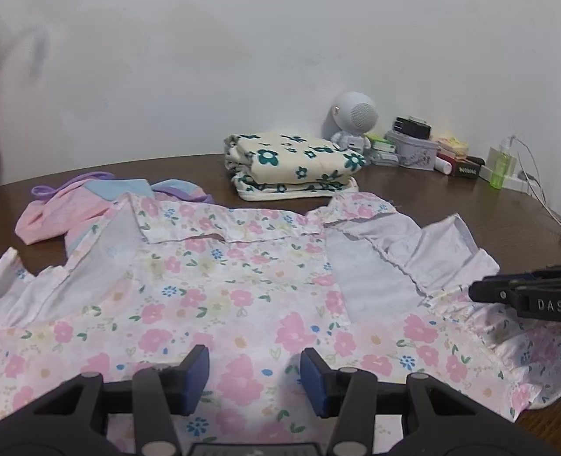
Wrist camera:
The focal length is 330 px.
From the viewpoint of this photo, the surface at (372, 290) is 22.6 centimetres away.
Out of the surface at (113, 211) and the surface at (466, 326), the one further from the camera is the surface at (113, 211).
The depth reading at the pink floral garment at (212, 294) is 20.0 centimetres.
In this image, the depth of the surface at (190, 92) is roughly 50.0 centimetres.
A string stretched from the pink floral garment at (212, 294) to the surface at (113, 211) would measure 11.8 centimetres.
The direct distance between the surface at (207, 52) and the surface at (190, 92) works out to 7.5 centimetres.
